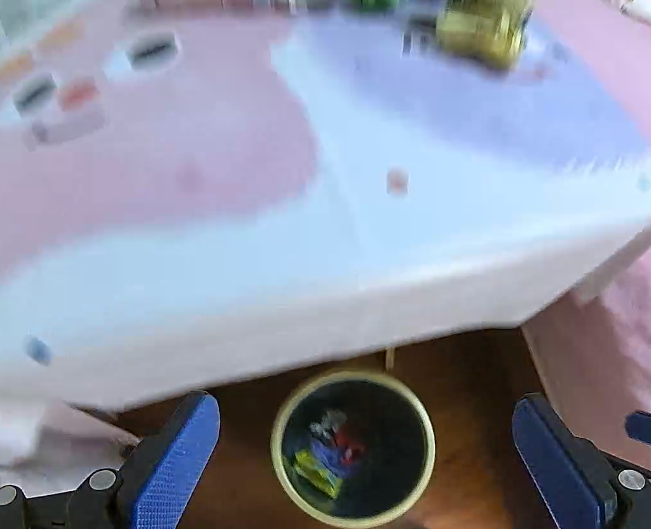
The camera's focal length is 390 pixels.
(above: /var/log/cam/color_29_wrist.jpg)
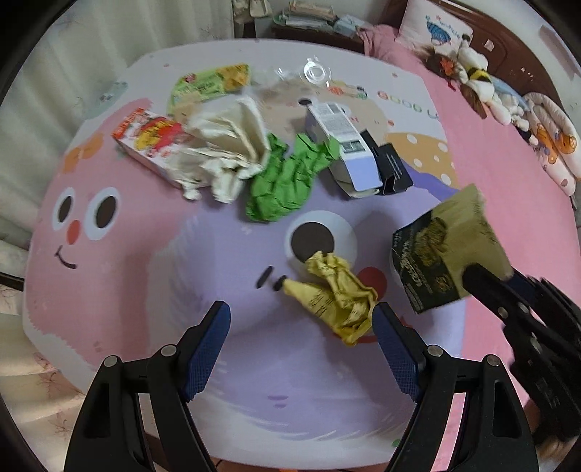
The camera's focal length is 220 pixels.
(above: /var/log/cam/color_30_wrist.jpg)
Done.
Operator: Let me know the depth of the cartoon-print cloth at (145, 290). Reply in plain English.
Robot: 17.2 centimetres or so.
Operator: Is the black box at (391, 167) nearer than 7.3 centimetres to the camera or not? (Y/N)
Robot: N.
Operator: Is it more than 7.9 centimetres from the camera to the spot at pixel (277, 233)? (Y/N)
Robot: Y.
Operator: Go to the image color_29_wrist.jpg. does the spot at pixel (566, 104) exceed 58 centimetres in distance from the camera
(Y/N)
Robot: N.
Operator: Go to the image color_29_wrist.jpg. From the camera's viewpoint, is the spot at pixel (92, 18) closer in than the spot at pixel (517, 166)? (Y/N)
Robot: N.
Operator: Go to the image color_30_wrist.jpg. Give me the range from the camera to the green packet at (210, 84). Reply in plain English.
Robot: It's about 22.7 centimetres away.
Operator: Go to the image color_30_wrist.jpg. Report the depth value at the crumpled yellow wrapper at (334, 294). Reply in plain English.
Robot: 15.4 centimetres from the camera.
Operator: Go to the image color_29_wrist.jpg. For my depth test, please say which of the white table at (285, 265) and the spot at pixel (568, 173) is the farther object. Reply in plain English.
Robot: That's the spot at pixel (568, 173).
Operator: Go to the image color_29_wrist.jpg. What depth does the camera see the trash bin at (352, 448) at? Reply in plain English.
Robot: Looks like 68.3 centimetres.
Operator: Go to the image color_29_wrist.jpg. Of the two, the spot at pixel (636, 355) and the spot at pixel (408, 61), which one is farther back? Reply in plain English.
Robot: The spot at pixel (636, 355) sits farther back.
